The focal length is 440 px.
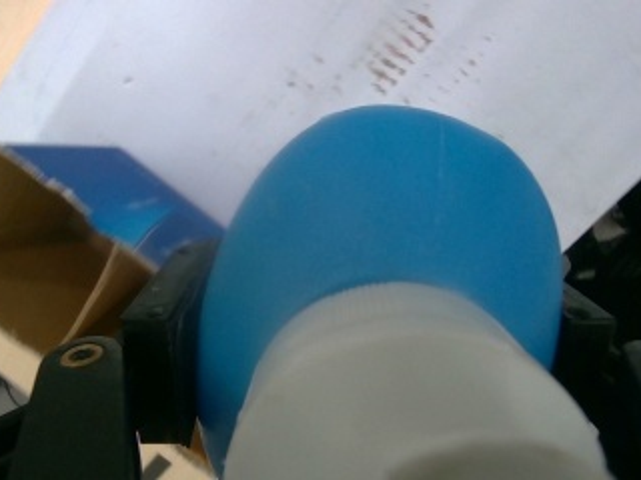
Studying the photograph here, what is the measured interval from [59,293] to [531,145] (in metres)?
0.420

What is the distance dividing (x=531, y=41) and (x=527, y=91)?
4.1 centimetres

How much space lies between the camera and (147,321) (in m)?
0.069

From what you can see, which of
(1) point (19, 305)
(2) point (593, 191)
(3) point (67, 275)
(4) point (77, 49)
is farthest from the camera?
(2) point (593, 191)

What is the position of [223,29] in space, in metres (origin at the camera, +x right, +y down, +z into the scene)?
(-0.086, -0.186, 0.378)

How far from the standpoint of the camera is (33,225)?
350 mm

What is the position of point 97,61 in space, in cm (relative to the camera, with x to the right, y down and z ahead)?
(-20.4, -16.4, 38.5)

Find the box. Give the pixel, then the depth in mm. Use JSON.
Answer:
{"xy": [25, 249], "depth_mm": 342}

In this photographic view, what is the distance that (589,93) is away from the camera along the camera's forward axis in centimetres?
38.8

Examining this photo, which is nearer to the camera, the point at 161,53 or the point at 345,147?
the point at 345,147

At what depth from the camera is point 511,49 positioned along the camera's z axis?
380 millimetres

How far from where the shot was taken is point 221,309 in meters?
0.074

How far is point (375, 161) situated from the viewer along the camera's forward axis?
0.073 meters

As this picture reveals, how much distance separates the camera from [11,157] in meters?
0.248

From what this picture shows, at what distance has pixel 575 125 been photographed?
39.4cm

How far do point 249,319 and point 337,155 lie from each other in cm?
3.1

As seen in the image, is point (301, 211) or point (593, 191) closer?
point (301, 211)

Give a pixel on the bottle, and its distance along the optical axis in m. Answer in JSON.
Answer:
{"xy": [385, 249], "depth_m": 0.069}

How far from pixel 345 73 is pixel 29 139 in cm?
30.6
